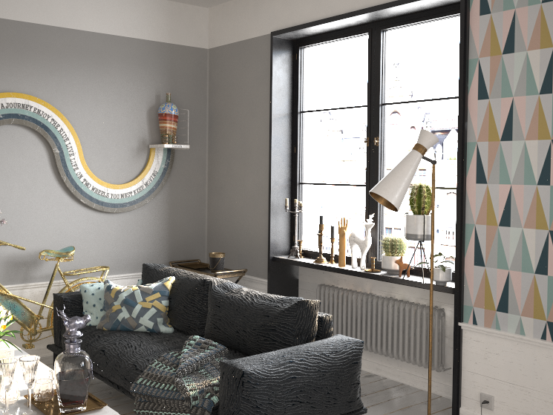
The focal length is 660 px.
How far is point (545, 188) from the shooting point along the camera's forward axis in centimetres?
362

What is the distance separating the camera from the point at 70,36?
519 centimetres

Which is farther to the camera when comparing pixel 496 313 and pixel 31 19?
pixel 31 19

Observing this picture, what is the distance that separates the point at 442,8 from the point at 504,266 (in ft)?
5.66

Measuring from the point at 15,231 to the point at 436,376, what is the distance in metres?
3.28

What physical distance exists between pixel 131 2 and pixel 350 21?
1.97 metres

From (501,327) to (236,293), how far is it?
5.11ft

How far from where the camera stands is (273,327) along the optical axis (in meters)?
3.66

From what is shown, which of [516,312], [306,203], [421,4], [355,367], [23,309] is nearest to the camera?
[355,367]

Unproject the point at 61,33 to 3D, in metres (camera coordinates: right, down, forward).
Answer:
(-1.72, -1.39, 5.14)

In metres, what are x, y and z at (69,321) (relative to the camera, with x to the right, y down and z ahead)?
(-0.84, 0.46, 2.65)

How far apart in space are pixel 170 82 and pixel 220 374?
3.35 m

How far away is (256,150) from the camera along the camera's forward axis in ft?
18.1

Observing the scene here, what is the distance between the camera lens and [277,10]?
17.3 ft

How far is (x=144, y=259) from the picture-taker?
5.73 meters

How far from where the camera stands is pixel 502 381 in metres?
3.85

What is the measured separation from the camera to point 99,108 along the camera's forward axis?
212 inches

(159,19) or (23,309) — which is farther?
(159,19)

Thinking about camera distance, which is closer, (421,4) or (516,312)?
(516,312)

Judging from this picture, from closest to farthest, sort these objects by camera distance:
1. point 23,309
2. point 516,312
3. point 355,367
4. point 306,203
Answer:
point 355,367, point 516,312, point 23,309, point 306,203

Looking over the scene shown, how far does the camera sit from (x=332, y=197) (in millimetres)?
48444

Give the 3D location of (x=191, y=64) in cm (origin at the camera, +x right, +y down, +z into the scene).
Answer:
(-78, -130, 593)

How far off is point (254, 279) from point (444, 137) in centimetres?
3724
